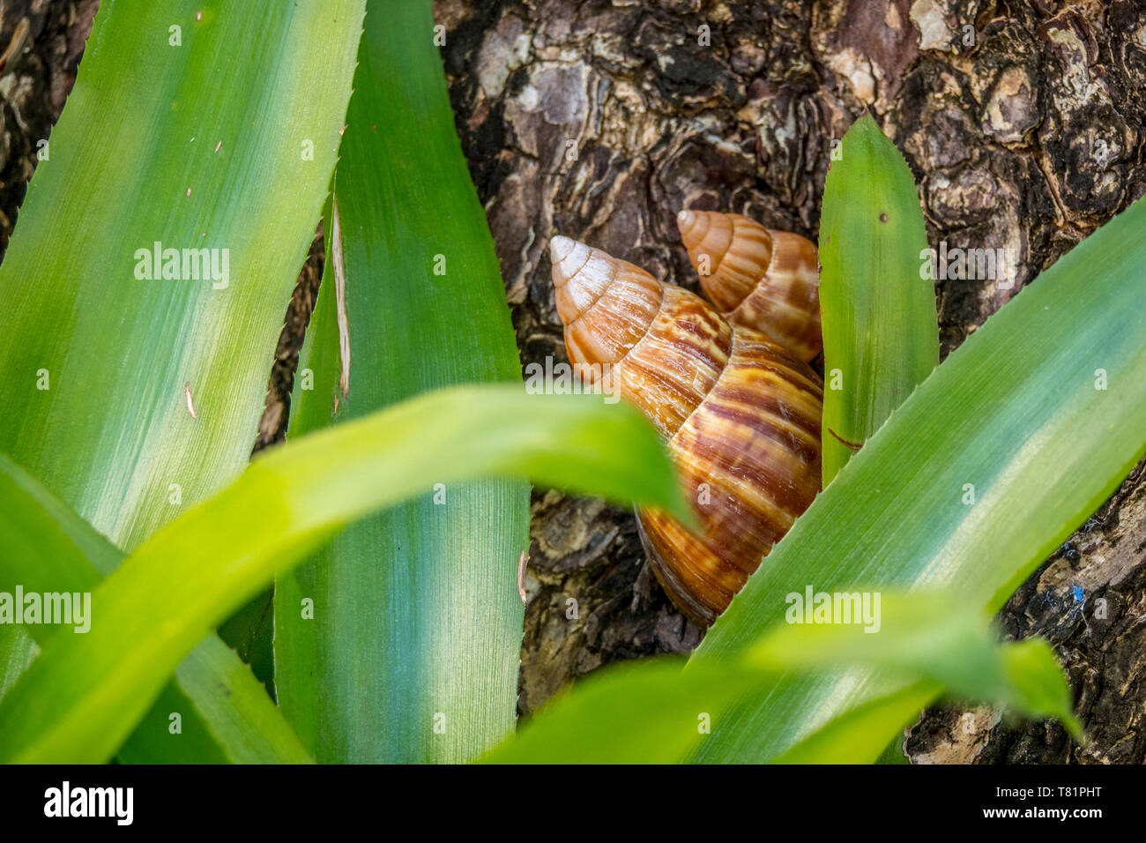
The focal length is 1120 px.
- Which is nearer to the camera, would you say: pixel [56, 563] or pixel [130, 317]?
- Pixel [56, 563].
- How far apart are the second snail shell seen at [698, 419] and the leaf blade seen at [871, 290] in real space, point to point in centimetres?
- 3.6 centimetres.
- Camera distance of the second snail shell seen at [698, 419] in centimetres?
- 19.1 centimetres.
